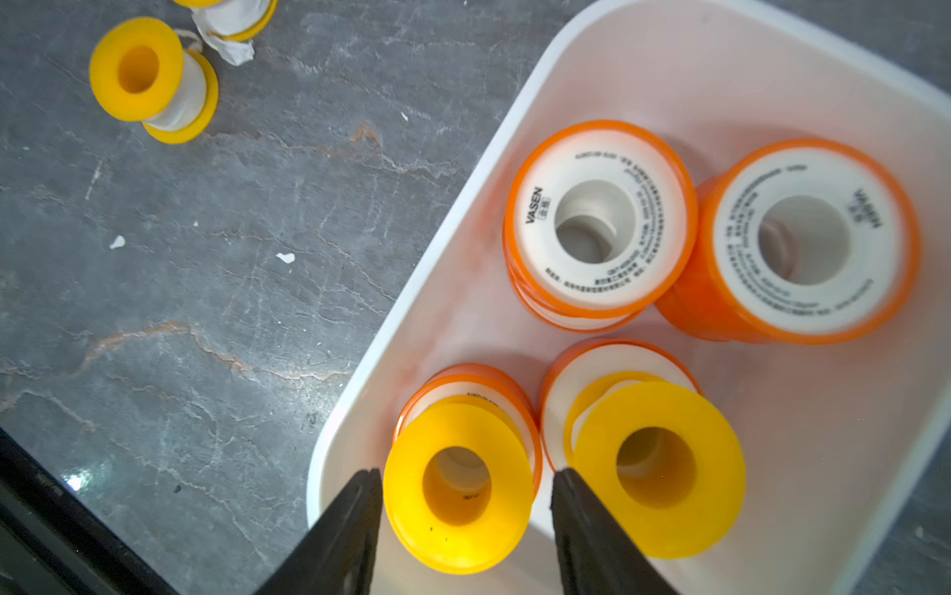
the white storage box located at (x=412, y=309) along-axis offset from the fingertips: 0.047 m
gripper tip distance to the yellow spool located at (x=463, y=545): 0.048 m
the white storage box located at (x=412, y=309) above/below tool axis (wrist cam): 0.028 m up
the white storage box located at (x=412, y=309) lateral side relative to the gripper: Left
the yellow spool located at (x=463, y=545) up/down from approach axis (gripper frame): 0.046 m down
